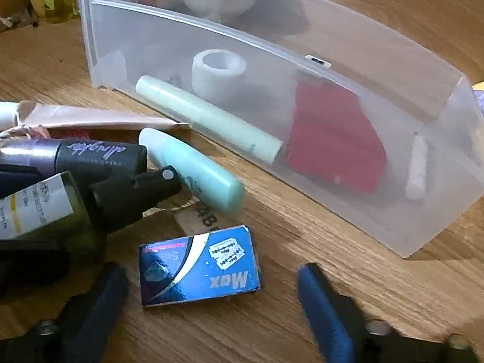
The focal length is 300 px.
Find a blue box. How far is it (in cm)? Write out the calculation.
Pixel: (199, 266)
Edges: (140, 279), (256, 256)
Span in the image = √((256 - 140)² + (279 - 256)²) = 118 px
True span ≈ 4.8 cm
Distance = focal length · true span / span in the image = 300 · 4.8 / 118 = 12.2 cm
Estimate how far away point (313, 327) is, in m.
0.098
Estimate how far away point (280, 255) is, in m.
0.139
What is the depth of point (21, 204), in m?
0.094
